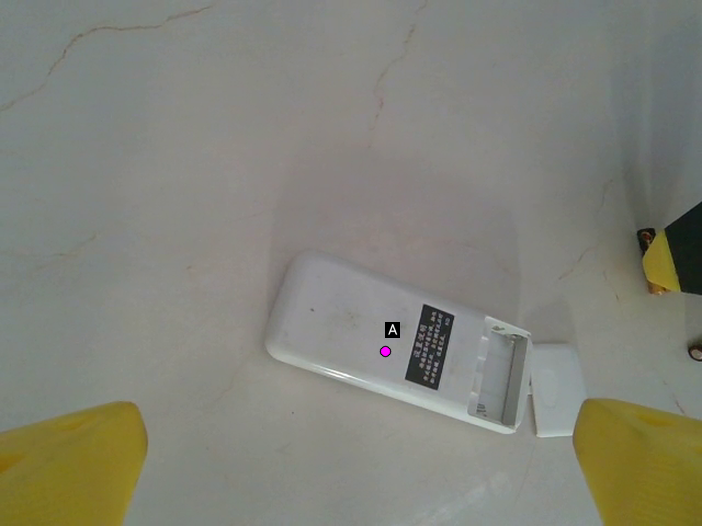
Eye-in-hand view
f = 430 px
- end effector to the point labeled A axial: 4in
